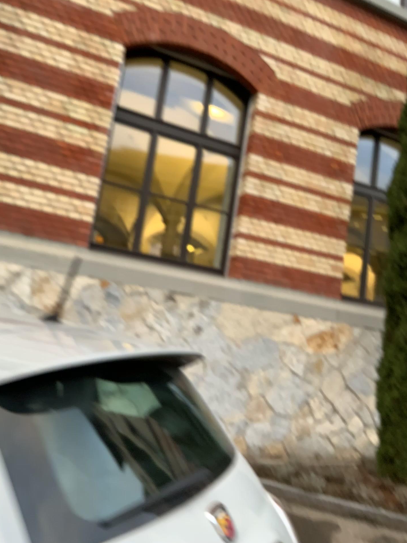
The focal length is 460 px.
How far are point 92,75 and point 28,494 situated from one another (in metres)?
4.81

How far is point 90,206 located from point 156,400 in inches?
150

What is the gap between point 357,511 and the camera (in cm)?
392

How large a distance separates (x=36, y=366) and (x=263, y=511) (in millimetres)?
963

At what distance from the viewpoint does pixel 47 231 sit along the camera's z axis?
468cm

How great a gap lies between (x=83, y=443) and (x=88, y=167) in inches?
166

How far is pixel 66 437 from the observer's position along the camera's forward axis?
1.04m

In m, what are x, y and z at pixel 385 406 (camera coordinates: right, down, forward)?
(1.71, 1.27, 4.37)

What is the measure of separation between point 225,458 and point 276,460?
3402mm

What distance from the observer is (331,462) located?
448cm

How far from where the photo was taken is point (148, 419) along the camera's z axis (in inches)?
50.7

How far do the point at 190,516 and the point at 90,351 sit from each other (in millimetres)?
480

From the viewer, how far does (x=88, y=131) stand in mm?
4896

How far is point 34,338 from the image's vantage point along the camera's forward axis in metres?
1.16

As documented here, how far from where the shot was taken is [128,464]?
1.15 m

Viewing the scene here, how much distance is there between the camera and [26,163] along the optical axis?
4.63 meters

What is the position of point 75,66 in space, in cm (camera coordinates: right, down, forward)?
(-135, -215, 484)

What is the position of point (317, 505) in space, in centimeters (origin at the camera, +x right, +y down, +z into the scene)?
(97, 200, 399)
